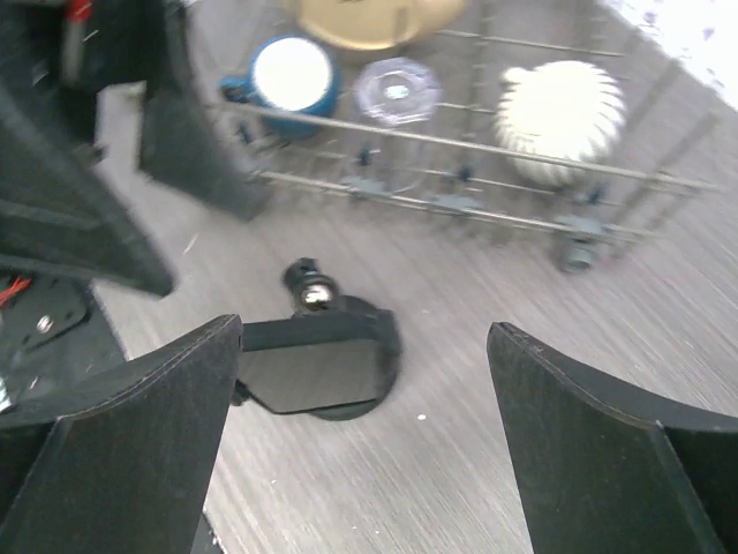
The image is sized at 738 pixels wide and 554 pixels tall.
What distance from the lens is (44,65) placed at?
0.194 meters

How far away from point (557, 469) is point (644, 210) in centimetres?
45.6

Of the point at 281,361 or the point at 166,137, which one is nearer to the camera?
the point at 281,361

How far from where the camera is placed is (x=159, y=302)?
426mm

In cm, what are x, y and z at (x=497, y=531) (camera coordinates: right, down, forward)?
(10.1, 20.3, 35.7)

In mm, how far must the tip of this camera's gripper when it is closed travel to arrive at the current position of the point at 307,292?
103

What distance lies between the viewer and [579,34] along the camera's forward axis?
55.0 cm

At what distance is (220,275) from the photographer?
436 millimetres

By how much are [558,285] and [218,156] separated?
0.332m

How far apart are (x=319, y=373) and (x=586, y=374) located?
164mm

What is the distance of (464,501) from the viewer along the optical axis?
1.196 ft

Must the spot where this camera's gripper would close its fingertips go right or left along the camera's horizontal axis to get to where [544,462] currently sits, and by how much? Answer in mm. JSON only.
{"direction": "right", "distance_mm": 42}

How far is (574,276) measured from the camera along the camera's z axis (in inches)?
17.23

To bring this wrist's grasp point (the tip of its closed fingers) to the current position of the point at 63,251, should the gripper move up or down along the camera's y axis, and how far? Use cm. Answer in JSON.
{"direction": "up", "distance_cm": 2.8}

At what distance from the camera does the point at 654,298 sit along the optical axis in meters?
0.429

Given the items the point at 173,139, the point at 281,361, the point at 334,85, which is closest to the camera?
the point at 281,361

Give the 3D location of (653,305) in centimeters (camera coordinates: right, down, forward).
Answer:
(26.9, 2.7, 42.7)

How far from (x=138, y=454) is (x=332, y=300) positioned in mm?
166

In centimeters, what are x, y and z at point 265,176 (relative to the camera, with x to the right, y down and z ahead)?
(-9.0, -8.6, 38.7)

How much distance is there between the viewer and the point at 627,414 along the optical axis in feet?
0.235

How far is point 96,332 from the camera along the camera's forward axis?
0.413m

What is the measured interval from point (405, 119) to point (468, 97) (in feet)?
0.660

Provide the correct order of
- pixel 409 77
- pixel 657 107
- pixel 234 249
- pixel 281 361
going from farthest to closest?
pixel 657 107
pixel 234 249
pixel 409 77
pixel 281 361

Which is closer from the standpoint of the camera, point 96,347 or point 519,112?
point 519,112

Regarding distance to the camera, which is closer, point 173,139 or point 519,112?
point 173,139

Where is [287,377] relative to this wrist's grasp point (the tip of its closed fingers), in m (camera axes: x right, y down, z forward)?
(-0.041, 0.035, 0.088)

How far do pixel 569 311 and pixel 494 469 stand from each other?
6.35 inches
